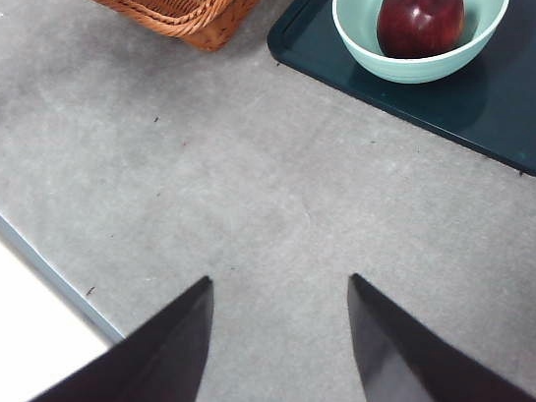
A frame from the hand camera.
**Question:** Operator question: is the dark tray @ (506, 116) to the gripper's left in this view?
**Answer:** no

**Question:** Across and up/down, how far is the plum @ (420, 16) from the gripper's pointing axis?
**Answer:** right by 9.8 cm / up by 6.9 cm

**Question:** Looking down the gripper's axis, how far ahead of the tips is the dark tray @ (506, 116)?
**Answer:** 21.1 cm

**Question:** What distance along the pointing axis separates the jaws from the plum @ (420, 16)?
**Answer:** 22.5 cm

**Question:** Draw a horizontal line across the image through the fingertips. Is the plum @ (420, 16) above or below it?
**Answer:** above

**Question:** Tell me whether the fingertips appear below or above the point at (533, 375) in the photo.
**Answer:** above

